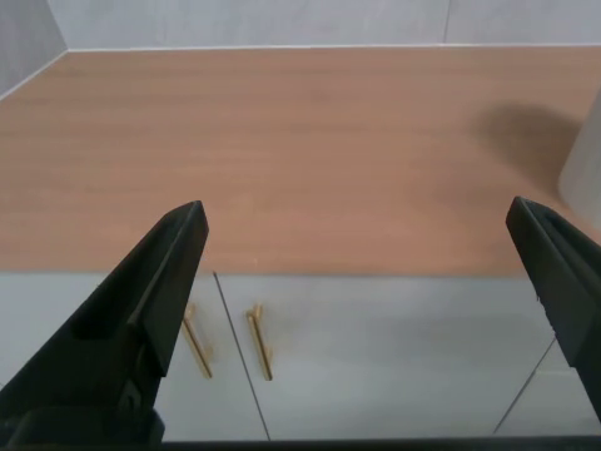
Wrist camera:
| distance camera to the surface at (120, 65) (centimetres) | 83.9 |
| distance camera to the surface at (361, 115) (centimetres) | 63.0 |
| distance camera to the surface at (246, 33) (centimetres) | 86.6 |
